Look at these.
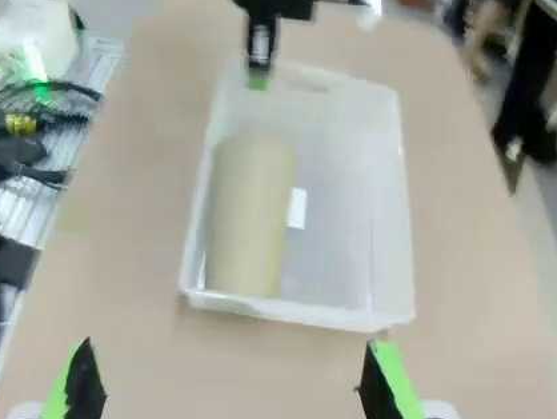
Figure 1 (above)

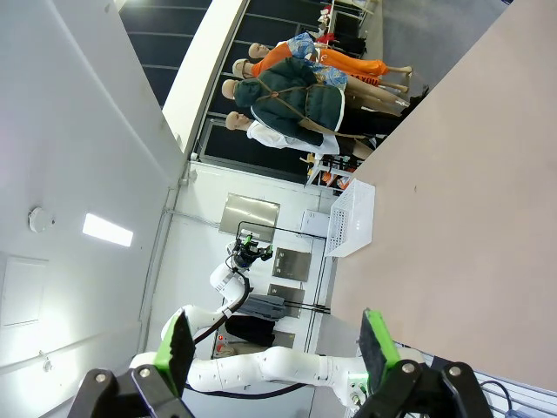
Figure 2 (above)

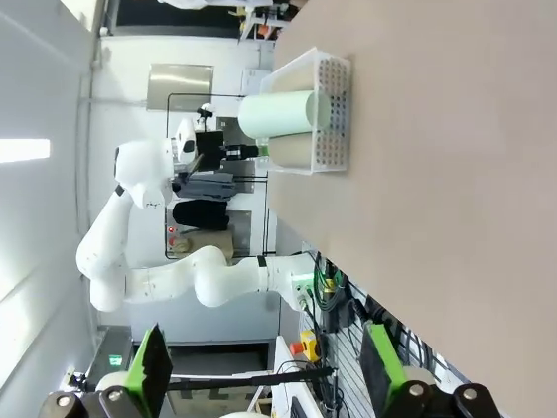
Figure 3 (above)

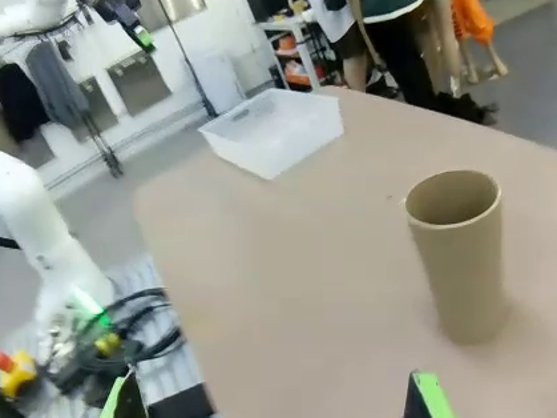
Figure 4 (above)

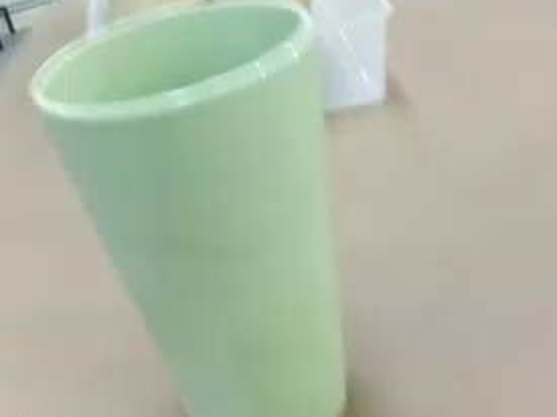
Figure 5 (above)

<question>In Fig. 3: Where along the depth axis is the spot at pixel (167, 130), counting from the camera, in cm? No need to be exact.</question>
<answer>380 cm.</answer>
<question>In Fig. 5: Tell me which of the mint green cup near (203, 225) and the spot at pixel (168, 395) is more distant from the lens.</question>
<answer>The spot at pixel (168, 395).</answer>
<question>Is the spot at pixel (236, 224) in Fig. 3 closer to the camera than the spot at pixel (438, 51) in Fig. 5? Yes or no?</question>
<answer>No.</answer>
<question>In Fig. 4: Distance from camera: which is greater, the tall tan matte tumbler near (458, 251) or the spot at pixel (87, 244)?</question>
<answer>The spot at pixel (87, 244).</answer>
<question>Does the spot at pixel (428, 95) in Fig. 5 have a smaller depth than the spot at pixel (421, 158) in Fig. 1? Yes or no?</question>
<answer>Yes.</answer>
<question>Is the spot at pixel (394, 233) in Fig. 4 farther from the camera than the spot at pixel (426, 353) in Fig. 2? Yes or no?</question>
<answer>Yes.</answer>
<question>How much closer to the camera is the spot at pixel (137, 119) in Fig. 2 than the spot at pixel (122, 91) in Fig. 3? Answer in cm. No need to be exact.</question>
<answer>107 cm.</answer>
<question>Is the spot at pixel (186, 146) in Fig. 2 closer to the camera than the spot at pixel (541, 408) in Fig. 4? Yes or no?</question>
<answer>No.</answer>
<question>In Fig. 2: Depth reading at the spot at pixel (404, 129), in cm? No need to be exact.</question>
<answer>82 cm.</answer>
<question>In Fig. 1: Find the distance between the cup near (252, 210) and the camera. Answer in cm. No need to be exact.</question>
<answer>44 cm.</answer>
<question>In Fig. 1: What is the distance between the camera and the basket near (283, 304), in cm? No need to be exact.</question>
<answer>41 cm.</answer>
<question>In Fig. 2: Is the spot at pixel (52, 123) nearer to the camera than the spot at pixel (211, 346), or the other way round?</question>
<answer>The spot at pixel (52, 123).</answer>
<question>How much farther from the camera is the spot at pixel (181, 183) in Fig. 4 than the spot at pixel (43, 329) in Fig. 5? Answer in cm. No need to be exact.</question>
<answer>68 cm.</answer>
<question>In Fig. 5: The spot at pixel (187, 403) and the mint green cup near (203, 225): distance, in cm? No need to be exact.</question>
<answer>10 cm.</answer>
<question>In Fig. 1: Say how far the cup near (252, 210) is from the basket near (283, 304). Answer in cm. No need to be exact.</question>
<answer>9 cm.</answer>
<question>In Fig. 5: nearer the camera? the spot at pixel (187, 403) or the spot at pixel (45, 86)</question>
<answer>The spot at pixel (45, 86).</answer>
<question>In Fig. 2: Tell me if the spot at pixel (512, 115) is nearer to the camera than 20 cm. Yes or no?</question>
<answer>No.</answer>
